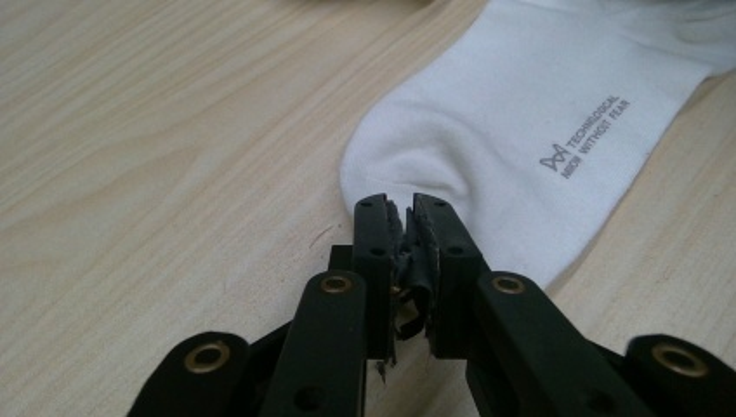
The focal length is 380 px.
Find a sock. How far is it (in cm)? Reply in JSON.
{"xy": [521, 112], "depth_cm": 12.2}
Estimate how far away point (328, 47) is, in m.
0.159
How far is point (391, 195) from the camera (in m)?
0.106
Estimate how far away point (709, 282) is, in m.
0.106
